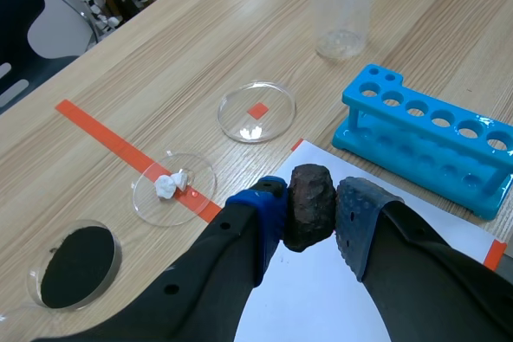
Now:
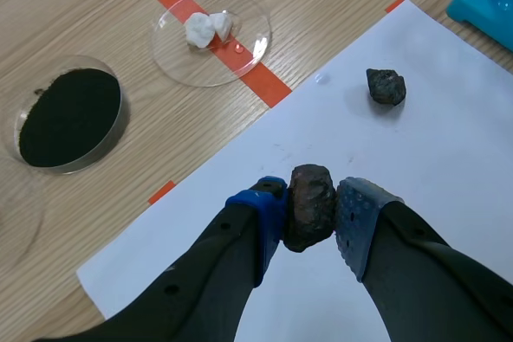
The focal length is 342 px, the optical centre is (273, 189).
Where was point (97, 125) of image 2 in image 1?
[99, 268]
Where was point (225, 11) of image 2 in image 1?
[182, 170]
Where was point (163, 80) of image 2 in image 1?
[143, 225]
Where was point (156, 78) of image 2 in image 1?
[138, 225]
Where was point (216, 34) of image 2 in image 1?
[177, 187]
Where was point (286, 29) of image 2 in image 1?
[226, 174]
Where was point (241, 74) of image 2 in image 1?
[198, 211]
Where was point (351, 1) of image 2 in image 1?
[267, 146]
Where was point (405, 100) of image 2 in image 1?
hidden
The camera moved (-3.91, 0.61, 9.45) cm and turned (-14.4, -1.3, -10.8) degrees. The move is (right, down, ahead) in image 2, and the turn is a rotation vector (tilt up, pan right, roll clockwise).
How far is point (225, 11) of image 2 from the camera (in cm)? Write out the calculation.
In image 1: (182, 170)
Lens distortion: small
With the camera's turn undone = (182, 170) rotated by (14.4, 1.3, 10.8) degrees = (199, 64)
Disparity in y = 64 - 11 = 53 px
Pixels from centre = 64 - 189 = -125 px
Depth = (focal length · move down - pixels from centre · move ahead) / disparity = (342 · 0.61 - (-125) · 9.45) / 53 = (208.62 - (-1181.25)) / 53 = 1389.87 / 53 = 26.2 cm
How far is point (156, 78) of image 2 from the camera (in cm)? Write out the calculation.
In image 1: (138, 225)
Lens distortion: small
With the camera's turn undone = (138, 225) rotated by (14.4, 1.3, 10.8) degrees = (149, 114)
Disparity in y = 114 - 78 = 36 px
Pixels from centre = 114 - 189 = -75 px
Depth = (focal length · move down - pixels from centre · move ahead) / disparity = (342 · 0.61 - (-75) · 9.45) / 36 = (208.62 - (-708.75)) / 36 = 917.37 / 36 = 25.5 cm
